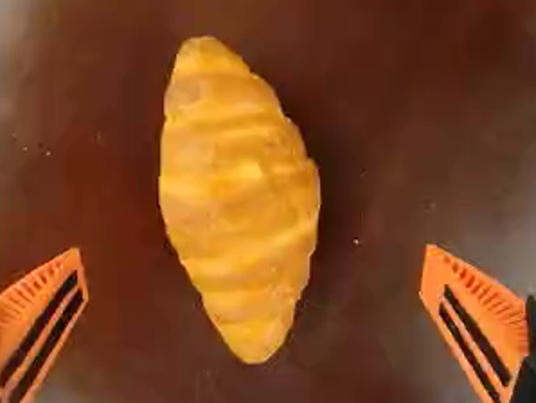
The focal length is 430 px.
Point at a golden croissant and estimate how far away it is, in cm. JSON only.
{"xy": [238, 171], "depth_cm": 16.7}
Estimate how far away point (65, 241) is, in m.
0.22
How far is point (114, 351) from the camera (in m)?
0.23
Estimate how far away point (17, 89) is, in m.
0.21
